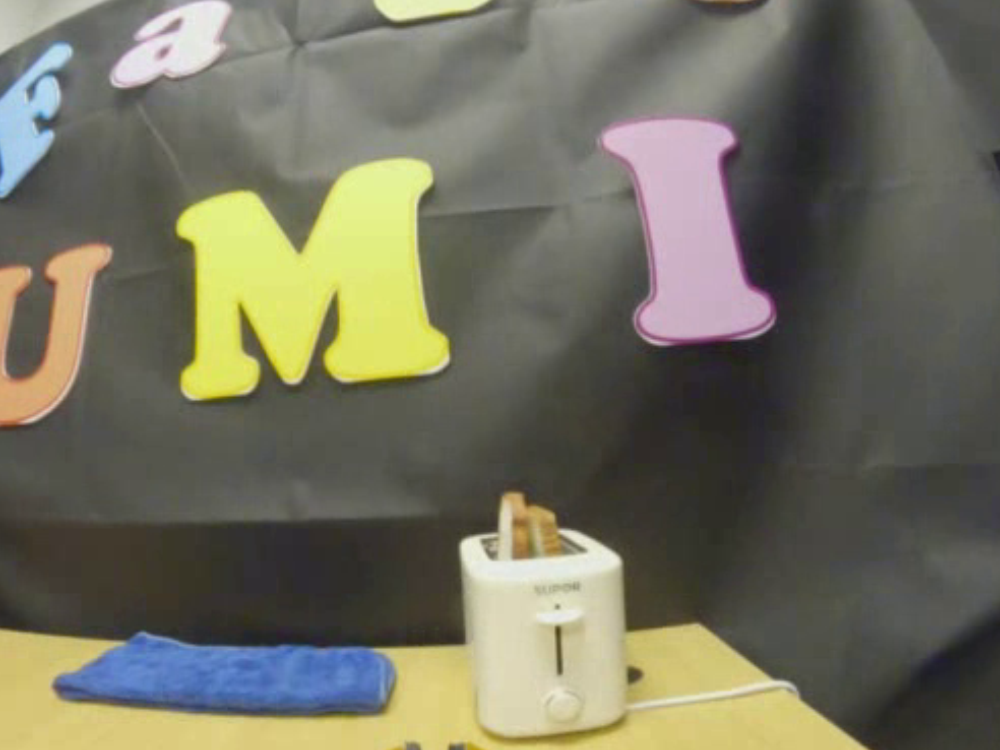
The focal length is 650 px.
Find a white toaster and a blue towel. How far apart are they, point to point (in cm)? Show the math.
White toaster: pixel (543, 602), depth ≈ 47.8 cm
Blue towel: pixel (155, 673), depth ≈ 60.7 cm
Gap in the image plane ≈ 40.6 cm
Depth gap = 60.7 − 47.8 = 12.9 cm
Straight-line distance = √(gap in the image plane² + depth gap²) = √(40.6² + 12.9²) = 42.6 cm
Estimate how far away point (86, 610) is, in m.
0.80
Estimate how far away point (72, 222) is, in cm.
83.5
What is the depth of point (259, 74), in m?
0.79
